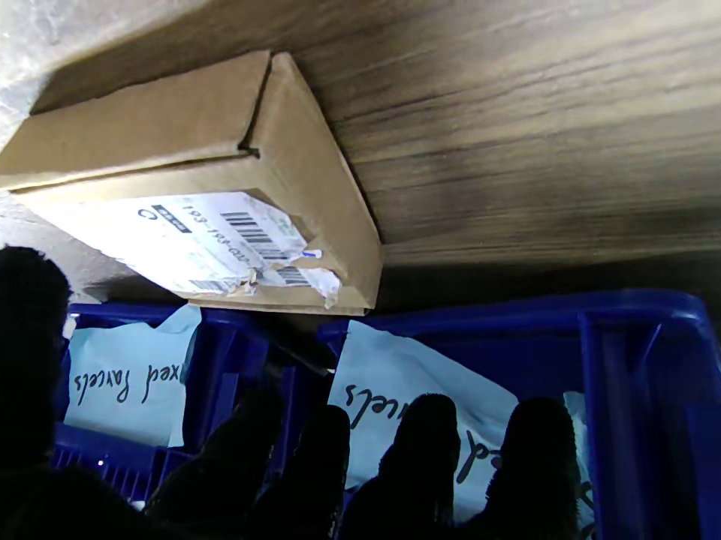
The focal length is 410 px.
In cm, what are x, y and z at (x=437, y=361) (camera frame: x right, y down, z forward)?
(4.0, 4.9, 22.8)

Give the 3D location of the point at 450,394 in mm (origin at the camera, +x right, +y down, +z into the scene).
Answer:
(44, 64, 217)

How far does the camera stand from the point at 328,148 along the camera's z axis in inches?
4.91

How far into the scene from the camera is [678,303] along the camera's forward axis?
0.172m

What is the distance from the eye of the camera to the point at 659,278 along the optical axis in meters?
0.192

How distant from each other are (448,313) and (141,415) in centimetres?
22.7

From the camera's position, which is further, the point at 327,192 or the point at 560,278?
the point at 560,278

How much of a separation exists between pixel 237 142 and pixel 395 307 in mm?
186

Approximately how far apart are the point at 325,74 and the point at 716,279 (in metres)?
0.180

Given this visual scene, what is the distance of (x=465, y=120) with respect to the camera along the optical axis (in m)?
0.120

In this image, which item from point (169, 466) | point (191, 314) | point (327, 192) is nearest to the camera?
point (327, 192)

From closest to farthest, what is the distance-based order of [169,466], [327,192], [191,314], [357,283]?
[327,192]
[357,283]
[169,466]
[191,314]

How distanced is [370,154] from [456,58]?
0.133 feet

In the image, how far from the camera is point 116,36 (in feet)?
0.333

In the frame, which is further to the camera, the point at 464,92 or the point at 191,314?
the point at 191,314

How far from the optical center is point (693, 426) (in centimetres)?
15.0

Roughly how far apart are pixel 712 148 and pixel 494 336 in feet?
0.381

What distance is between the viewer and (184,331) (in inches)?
11.29

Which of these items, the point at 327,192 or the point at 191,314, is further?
the point at 191,314

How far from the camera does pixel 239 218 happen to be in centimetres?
11.7

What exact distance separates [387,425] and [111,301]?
0.848 feet

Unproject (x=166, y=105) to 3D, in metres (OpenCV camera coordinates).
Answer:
(-0.053, -0.045, 0.106)

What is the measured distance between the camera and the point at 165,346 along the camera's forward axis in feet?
0.961
